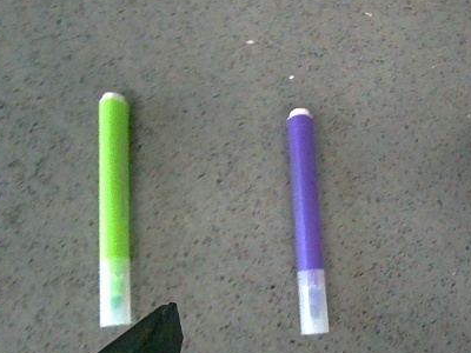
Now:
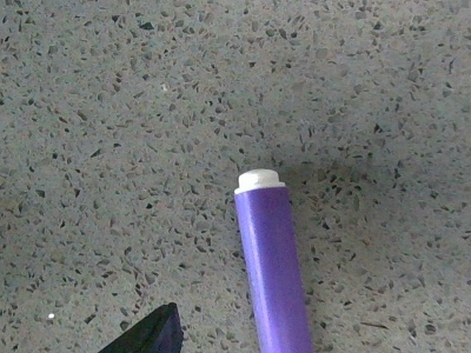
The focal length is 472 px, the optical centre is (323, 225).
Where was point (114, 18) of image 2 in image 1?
[233, 34]
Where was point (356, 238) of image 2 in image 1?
[345, 148]
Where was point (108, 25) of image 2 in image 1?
[230, 36]
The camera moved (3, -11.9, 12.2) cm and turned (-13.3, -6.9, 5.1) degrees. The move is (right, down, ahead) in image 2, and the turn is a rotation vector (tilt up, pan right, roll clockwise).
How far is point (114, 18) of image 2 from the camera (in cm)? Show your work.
Match in image 1: (233, 34)
Lens distortion: small
With the camera's turn undone = (233, 34) rotated by (13.3, 6.9, -5.1) degrees = (259, -96)
Shift in x = 259 − 114 = 145 px
Pixels from centre = 259 − 323 = -64 px
Depth = (focal length × move right − pixels from centre × move ahead) / shift = (472 × 3 − (-64) × 12.2) / 145 = (1416 − (-780.8)) / 145 = 2196.8 / 145 = 15.2 cm
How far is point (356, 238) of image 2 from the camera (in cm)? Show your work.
Match in image 1: (345, 148)
Lens distortion: small
With the camera's turn undone = (345, 148) rotated by (13.3, 6.9, -5.1) degrees = (394, 23)
Shift in y = 23 − 238 = -215 px
Pixels from centre = 23 − 225 = -202 px
Depth = (focal length × move down − pixels from centre × move ahead) / shift = (472 × (-11.9) − (-202) × 12.2) / (-215) = (-5616.8 − (-2464.4)) / (-215) = -3152.4 / (-215) = 14.7 cm
